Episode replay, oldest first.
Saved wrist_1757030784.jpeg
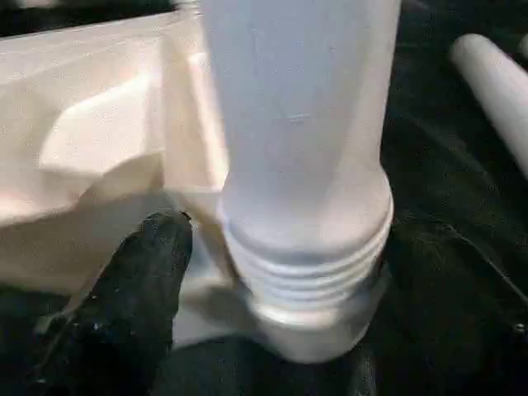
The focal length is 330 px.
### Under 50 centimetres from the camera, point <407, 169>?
yes

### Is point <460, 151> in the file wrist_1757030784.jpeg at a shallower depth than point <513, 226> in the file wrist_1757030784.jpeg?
no

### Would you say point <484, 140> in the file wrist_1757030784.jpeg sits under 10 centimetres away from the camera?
no

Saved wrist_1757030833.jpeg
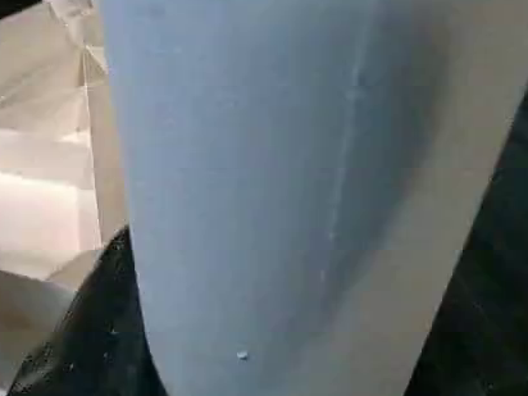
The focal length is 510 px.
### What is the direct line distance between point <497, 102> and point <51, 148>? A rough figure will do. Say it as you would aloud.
thirty-four centimetres

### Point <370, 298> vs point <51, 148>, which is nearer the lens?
point <370, 298>

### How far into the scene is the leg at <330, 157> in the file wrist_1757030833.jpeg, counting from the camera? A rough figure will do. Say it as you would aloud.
five centimetres

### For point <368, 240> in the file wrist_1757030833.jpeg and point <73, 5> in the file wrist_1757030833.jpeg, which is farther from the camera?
point <73, 5> in the file wrist_1757030833.jpeg

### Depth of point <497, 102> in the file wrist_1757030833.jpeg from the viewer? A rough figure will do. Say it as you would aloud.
five centimetres

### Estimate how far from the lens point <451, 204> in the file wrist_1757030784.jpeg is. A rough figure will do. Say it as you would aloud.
twenty-one centimetres

